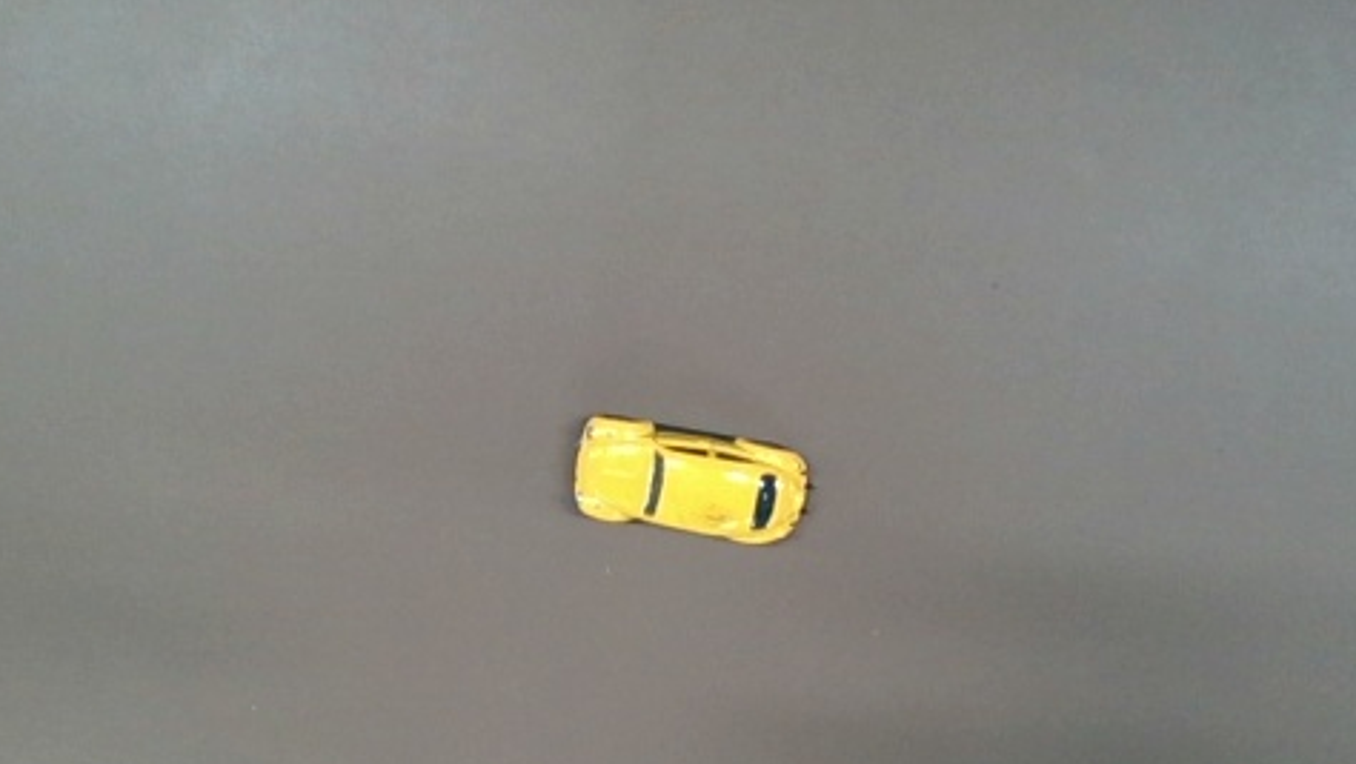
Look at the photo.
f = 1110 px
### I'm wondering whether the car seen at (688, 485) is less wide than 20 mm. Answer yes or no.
no

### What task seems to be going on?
No action is visible, but the gripper may be about to pick up the toy car.

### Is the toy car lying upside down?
No, it's upright, with its roof showing.

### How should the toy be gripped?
Grip it gently across its narrow sides, keeping the jaws level with its body.

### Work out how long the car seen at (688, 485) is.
It measures roughly 108 mm.

